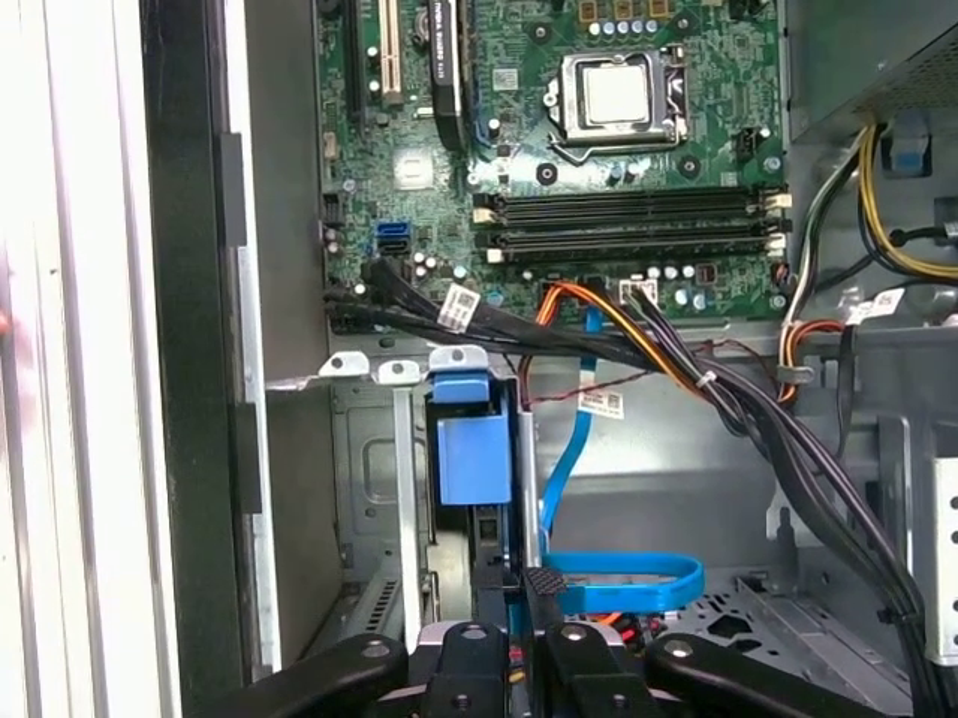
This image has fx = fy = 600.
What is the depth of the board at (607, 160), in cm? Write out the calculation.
Physical size: about 24.5 cm
Edges: (321, 160), (783, 160)
Size in pixels = 783 - 321 = 462 px
Distance = focal length * physical size / size in pixels = 600 * 24.5 / 462 = 31.8 cm
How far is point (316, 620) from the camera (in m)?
0.269
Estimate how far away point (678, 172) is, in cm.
31.3
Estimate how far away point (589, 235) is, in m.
0.309
